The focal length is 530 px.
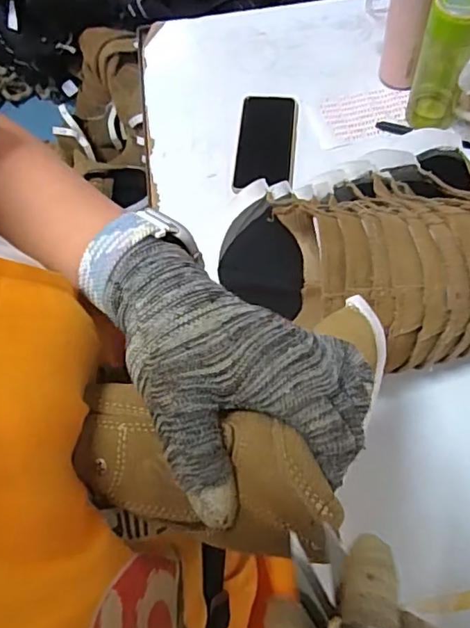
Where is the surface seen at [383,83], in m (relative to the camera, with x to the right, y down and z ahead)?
(0.226, -0.348, 0.752)

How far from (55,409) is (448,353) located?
41.2cm

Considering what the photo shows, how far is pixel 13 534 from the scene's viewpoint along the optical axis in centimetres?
20.4

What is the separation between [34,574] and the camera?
205mm

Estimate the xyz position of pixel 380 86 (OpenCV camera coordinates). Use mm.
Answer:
(222, -344, 752)

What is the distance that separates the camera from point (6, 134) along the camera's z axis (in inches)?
13.14

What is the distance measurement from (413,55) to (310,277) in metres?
0.384

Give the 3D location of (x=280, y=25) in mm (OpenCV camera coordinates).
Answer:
(82, -482, 843)

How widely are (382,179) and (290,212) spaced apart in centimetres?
11.9

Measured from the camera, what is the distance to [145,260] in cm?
27.9

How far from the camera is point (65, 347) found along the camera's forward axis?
0.848 feet

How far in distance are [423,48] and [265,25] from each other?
0.323 metres

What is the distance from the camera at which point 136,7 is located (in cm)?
144.8

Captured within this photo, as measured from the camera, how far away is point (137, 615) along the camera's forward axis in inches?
9.98

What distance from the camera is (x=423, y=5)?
62.2 centimetres

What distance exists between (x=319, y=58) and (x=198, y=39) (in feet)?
0.652

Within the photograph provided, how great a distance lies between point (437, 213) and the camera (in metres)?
0.481
